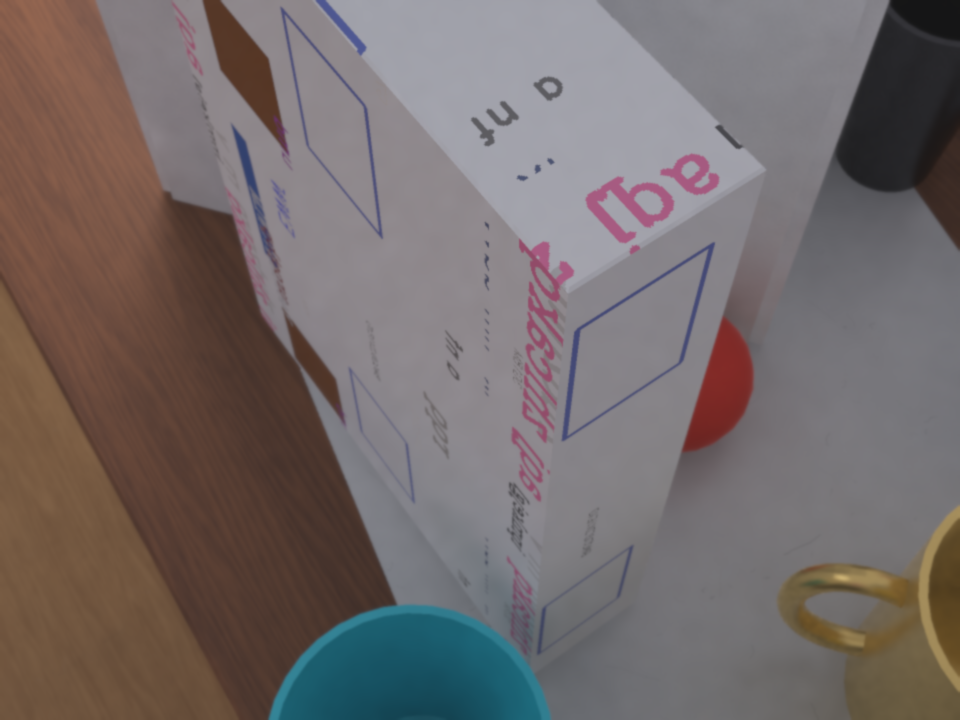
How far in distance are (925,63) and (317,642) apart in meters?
0.33

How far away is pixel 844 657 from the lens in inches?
20.56

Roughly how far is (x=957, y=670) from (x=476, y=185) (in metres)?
0.34

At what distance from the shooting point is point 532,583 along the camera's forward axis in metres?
0.43

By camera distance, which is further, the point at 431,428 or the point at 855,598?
the point at 855,598

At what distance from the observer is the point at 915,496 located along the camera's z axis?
0.55 metres

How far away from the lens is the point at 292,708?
43.7cm

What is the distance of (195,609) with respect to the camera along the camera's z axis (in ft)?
1.75

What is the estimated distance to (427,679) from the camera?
48.3cm

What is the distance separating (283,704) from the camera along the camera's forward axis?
16.92 inches

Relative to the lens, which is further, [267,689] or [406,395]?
[267,689]

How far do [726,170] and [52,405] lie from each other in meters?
1.25

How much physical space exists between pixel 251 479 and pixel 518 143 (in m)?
0.31

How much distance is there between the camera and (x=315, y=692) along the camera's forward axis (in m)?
0.45

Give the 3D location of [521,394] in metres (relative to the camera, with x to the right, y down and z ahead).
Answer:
(0.010, 0.009, 0.331)

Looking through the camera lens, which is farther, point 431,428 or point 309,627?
point 309,627

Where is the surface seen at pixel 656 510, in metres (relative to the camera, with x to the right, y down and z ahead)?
(0.058, 0.050, 0.444)

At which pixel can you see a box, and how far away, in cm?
(486, 268), 30.3 cm
